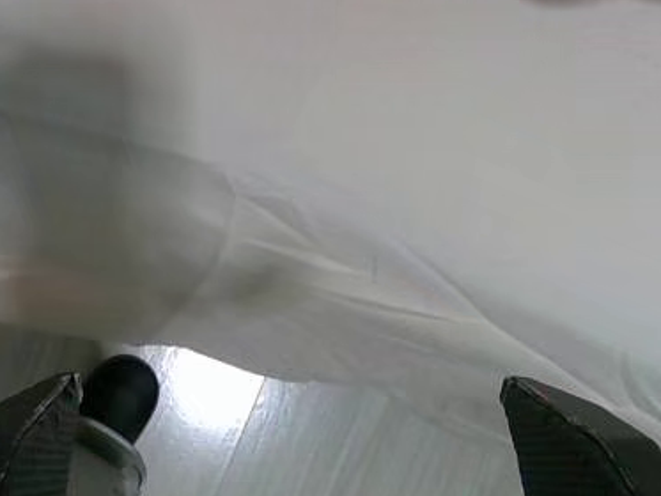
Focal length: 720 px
Operator: Between pixel 403,66 and pixel 381,52, how far is it, in metres?
Robot: 0.008 m.
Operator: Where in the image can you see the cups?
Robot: I can't find the cups in this picture.
Operator: Estimate how far from the lens the draped sheet at 380,206 is. (in metres)
Robot: 0.240 m.
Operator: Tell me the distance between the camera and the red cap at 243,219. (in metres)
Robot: There isn't a red cap in this view.
